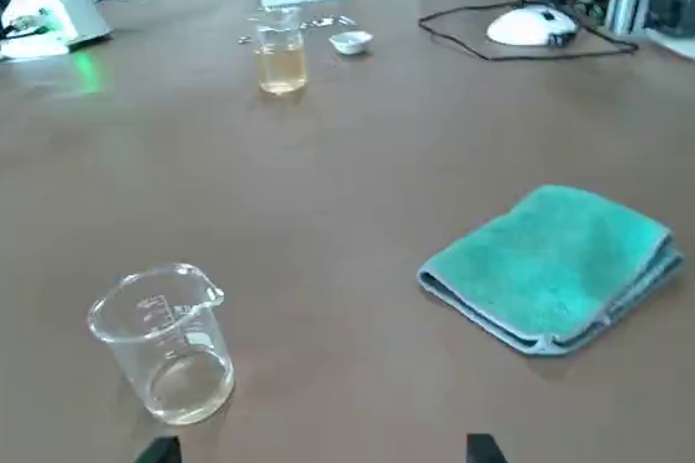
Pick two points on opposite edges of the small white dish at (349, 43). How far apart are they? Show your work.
Physical size ~ 5.9 cm
Edges: (334, 45), (370, 41)
Apparent size = sqrt((370 - 334)**2 + (45 - 41)**2) = 36 px
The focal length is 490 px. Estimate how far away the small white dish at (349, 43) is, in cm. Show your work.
Depth = focal length * physical size / apparent size = 490 * 5.9 / 36 = 80.3 cm
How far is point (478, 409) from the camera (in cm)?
26.0
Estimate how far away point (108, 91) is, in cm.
77.8
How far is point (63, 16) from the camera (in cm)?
99.7
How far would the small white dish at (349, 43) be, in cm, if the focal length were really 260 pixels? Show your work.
Depth = focal length * physical size / apparent size = 260 * 5.9 / 36 = 42.6 cm
